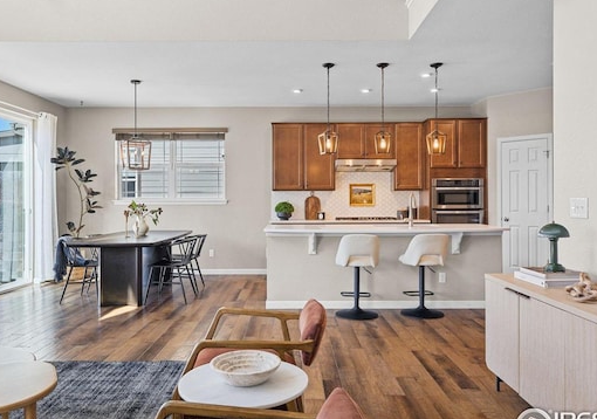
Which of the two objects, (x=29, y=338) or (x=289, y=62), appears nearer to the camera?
(x=29, y=338)

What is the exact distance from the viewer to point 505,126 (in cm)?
675

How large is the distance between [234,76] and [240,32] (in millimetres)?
1305

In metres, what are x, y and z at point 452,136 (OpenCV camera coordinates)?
(2.36, -1.12, 6.96)

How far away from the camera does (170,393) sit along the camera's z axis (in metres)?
2.74

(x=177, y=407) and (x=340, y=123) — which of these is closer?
(x=177, y=407)

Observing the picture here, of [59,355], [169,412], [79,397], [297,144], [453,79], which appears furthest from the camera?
[297,144]

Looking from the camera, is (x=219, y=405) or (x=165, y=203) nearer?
(x=219, y=405)

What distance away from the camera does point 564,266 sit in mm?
2820

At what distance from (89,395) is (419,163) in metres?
5.89

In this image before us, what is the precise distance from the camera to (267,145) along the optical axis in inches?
295

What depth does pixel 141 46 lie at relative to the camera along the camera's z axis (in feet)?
14.6

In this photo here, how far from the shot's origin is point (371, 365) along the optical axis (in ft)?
10.8

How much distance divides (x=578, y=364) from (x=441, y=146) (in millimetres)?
3406

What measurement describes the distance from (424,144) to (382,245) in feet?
9.32

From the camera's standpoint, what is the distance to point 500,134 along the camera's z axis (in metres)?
6.79

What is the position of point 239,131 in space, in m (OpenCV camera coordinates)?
(-1.00, -1.31, 7.50)

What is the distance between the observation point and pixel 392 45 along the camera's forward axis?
4.52 m

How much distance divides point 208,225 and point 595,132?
597 centimetres

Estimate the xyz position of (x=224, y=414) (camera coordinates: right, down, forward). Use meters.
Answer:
(-0.21, 0.59, 1.26)

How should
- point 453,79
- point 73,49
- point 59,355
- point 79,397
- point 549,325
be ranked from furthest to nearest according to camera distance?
point 453,79, point 73,49, point 59,355, point 79,397, point 549,325

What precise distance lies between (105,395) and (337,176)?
5.40m

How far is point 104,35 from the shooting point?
4.31 meters
